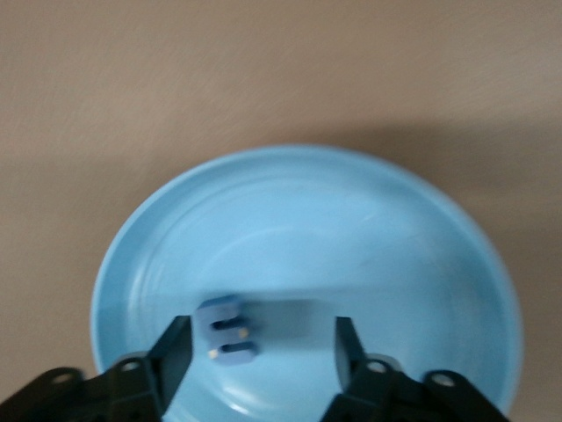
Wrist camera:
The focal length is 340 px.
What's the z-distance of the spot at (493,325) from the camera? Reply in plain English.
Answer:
The camera is 15.2 centimetres from the spot at (493,325).
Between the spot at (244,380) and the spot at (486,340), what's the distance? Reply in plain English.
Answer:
They're about 12.5 centimetres apart.
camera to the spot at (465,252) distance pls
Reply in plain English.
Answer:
Roughly 14.7 centimetres.
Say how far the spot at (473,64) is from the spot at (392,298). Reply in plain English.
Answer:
It's about 11.4 centimetres.
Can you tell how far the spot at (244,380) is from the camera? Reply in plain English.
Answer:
It's about 19.0 centimetres away.
